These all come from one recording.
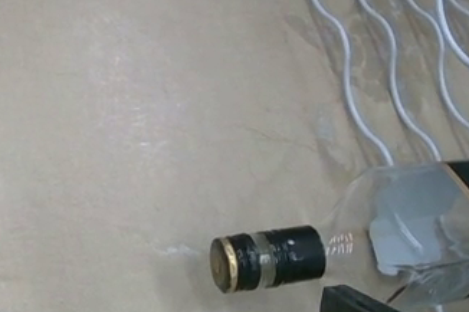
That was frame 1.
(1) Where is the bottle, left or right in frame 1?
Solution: right
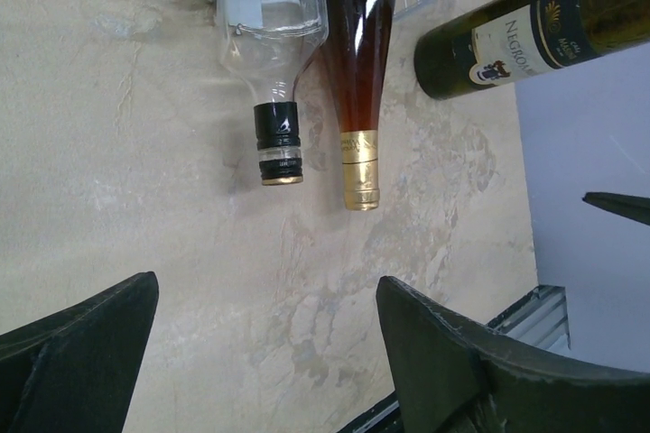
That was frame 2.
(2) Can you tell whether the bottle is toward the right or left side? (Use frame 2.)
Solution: right
